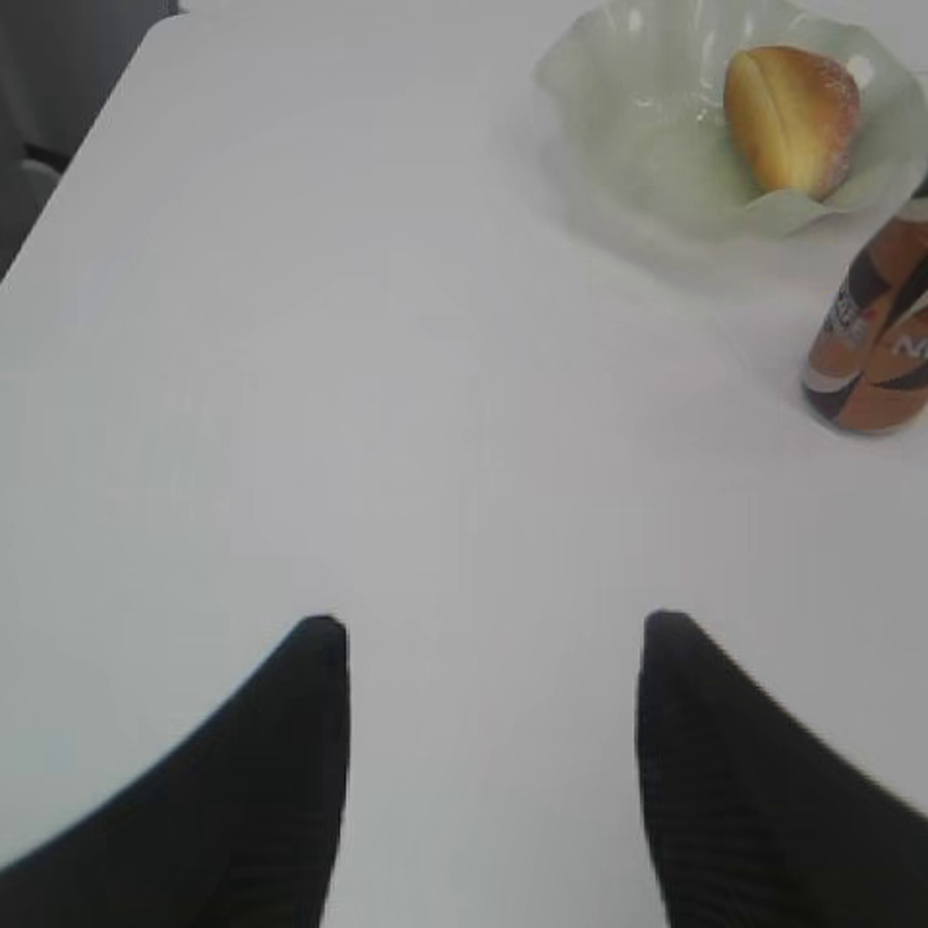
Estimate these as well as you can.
(1) How far across, left or right, is the bottle at (905, 314) from the jaws?
Solution: right: 0.171 meters
(2) How far does the hand have to reach forward to get level with the bottle at (905, 314)?
Solution: 0.284 meters
